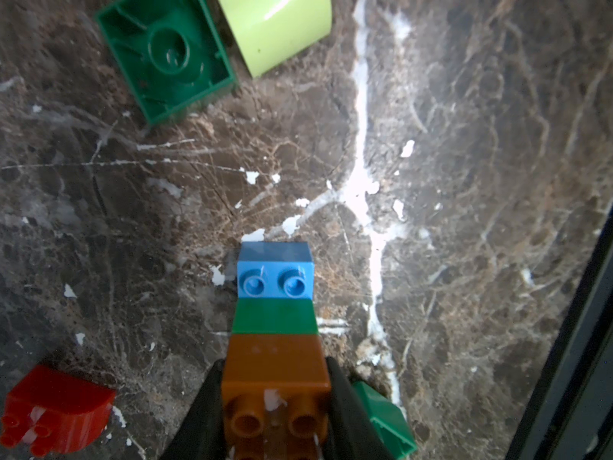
Quick one: in the hand's frame, is the small light blue square brick @ (x=274, y=265) up or down from the tool line, and how far in millimetres? A rough figure will do.
Answer:
Up 27 millimetres.
Could you work out how far sideways the hand has to go to line up with the small light blue square brick @ (x=274, y=265) in millimetres? A rough figure will do.
Answer:
Right 2 millimetres.
Need the left-right offset of the small red four-stud plastic brick @ (x=57, y=408) wrt the fingertips. Give it in millimetres. A rough figure will do.
Answer:
Left 113 millimetres.
